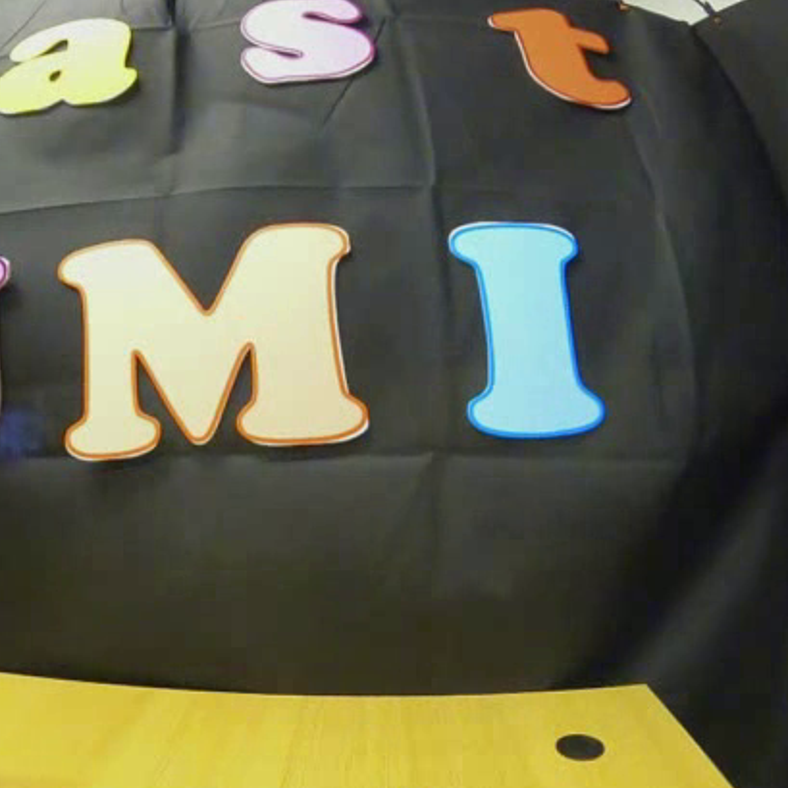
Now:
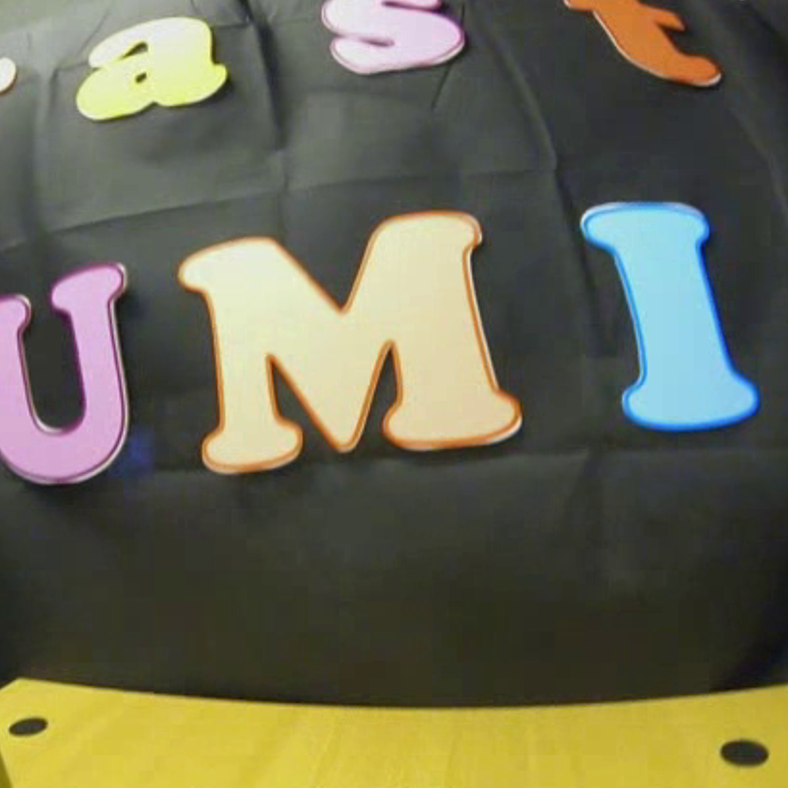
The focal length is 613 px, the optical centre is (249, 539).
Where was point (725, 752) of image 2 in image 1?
[560, 746]
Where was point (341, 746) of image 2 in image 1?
[186, 726]
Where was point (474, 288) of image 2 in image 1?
[336, 296]
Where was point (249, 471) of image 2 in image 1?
[108, 460]
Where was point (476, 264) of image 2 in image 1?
[341, 274]
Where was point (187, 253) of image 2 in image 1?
[69, 250]
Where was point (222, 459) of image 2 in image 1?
[84, 448]
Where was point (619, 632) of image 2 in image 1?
[457, 627]
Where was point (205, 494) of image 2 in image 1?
[66, 480]
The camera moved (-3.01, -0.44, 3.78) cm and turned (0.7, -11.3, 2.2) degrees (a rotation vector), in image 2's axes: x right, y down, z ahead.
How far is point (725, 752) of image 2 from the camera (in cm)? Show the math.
Match in image 1: (560, 746)
Lens distortion: too large to triangulate
Estimated depth ≈ 44.5 cm
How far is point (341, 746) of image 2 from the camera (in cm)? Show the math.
Match in image 1: (186, 726)
Lens distortion: too large to triangulate
Estimated depth ≈ 61.3 cm
